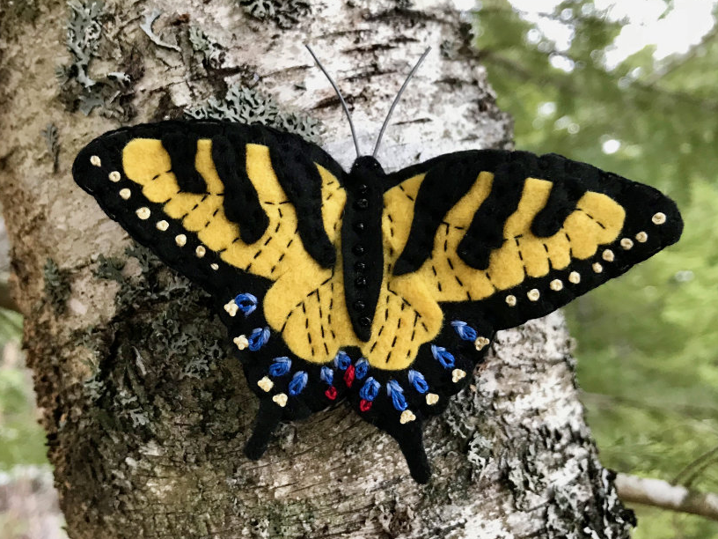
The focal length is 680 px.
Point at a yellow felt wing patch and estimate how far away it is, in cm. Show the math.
Location: (464, 279)
Edges: (377, 306), (610, 198)
Span in pixels = √((610 − 377)² + (306 − 198)²) = 257 px
Physical span ≈ 5.8 cm
Distance = focal length × physical span / span in pixels = 680 × 5.8 / 257 = 15.3 cm
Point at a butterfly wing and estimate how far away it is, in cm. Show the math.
Location: (237, 240)
Edges: (157, 124), (340, 394)
Span in pixels = √((340 − 157)² + (394 − 124)²) = 326 px
Physical span ≈ 7.1 cm
Distance = focal length × physical span / span in pixels = 680 × 7.1 / 326 = 14.8 cm
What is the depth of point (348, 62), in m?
0.17
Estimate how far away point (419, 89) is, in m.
0.18
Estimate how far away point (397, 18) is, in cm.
18.1
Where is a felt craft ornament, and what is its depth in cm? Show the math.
Location: (368, 256)
Edges: (77, 181), (671, 243)
Span in pixels = √((671 − 77)² + (243 − 181)²) = 597 px
Physical span ≈ 13.2 cm
Distance = focal length × physical span / span in pixels = 680 × 13.2 / 597 = 15.0 cm
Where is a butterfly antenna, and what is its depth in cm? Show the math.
Location: (340, 99)
Edges: (306, 44), (359, 156)
Span in pixels = √((359 − 306)² + (156 − 44)²) = 124 px
Physical span ≈ 2.9 cm
Distance = focal length × physical span / span in pixels = 680 × 2.9 / 124 = 15.9 cm
